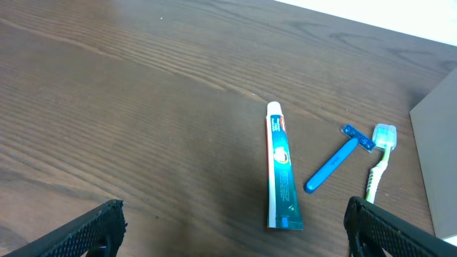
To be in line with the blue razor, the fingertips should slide 15.6 centimetres right.
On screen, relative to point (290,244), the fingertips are higher.
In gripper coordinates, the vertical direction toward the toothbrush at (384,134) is down.
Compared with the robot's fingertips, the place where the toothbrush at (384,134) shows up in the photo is higher.
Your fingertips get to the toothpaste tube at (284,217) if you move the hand 5.0 centimetres right, 9.1 centimetres down and 8.2 centimetres forward.
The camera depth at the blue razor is 27.8 centimetres.
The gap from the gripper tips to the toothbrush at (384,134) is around 26.6 centimetres.
